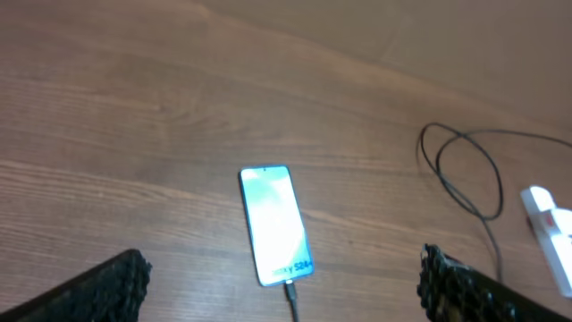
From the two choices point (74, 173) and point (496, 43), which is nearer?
point (74, 173)

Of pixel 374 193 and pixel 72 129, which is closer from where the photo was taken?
pixel 72 129

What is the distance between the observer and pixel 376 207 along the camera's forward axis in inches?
18.49

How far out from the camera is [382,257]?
0.432m

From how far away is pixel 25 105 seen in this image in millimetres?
358

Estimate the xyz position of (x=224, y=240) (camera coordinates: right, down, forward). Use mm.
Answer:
(-78, 99, 366)

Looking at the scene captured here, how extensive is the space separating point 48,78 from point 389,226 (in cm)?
53.2

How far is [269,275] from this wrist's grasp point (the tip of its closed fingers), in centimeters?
28.4

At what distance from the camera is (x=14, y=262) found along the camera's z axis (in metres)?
0.288

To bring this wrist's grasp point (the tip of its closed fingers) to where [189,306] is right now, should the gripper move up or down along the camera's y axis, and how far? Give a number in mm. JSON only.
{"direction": "down", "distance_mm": 127}

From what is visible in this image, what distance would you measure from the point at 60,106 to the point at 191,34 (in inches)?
9.34

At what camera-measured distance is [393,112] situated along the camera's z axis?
1.949 ft

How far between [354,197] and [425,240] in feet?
0.459

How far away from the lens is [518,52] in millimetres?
623

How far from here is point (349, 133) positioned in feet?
1.715

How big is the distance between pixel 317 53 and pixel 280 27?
0.301 ft

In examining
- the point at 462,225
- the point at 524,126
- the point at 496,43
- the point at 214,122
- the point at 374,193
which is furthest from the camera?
the point at 524,126

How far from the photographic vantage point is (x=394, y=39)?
60.6cm

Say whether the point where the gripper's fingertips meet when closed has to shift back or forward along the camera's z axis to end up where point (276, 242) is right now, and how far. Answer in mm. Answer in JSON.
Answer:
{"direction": "forward", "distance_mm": 283}

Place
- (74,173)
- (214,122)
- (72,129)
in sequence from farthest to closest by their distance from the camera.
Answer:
(214,122) > (72,129) > (74,173)

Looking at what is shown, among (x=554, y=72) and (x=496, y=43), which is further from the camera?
(x=554, y=72)

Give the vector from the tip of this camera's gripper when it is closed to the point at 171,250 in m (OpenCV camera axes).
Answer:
(-0.135, 0.071, 0.244)

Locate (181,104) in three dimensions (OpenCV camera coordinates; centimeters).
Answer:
(-15.7, -8.6, 43.4)

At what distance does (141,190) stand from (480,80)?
760 mm

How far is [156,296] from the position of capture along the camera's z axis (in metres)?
0.314

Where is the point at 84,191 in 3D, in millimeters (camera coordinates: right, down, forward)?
(-237, 35, 337)

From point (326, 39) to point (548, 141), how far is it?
0.654m
